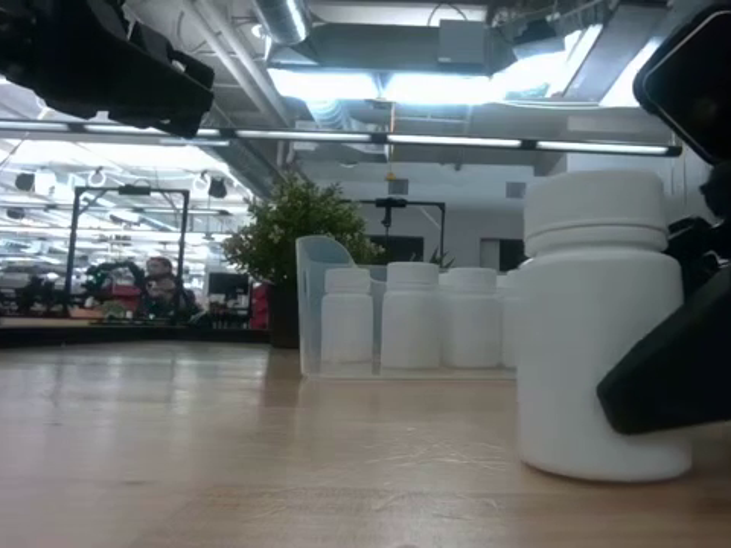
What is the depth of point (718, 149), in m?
0.169
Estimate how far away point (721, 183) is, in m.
0.174
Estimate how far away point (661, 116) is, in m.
0.173
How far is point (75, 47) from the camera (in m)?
0.258
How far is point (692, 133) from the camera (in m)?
0.171
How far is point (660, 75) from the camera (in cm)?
16.3
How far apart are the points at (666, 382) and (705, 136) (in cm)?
10.3
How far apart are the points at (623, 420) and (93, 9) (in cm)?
31.0
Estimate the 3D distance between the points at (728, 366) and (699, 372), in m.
0.006
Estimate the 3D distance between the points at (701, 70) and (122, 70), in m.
0.275
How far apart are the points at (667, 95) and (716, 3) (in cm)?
3.5
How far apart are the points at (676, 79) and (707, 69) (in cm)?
1.1
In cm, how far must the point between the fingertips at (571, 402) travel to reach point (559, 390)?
1.7
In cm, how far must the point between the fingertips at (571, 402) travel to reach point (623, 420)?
2.0
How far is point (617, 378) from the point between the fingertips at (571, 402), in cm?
2.1
